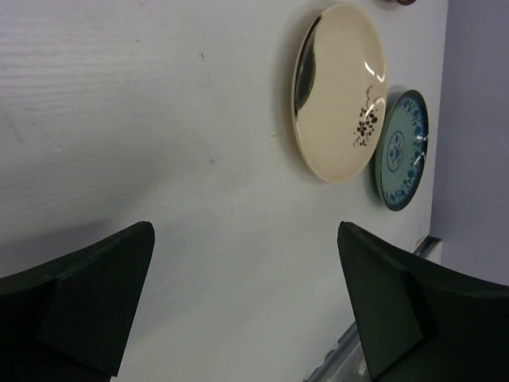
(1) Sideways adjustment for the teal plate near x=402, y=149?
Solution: Centering the tool tip on the teal plate near x=402, y=149 calls for a sideways translation of 0.205 meters to the right.
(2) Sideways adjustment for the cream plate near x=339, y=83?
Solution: Centering the tool tip on the cream plate near x=339, y=83 calls for a sideways translation of 0.086 meters to the right.
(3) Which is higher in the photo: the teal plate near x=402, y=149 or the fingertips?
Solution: In the photo, the teal plate near x=402, y=149 appears higher than the fingertips.
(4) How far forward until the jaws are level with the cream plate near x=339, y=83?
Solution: Only counting the approach direction, the cream plate near x=339, y=83 is forward of the fingertip plane by 0.189 meters.
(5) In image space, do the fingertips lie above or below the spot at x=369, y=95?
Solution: The fingertips appear below the spot at x=369, y=95 in the image.
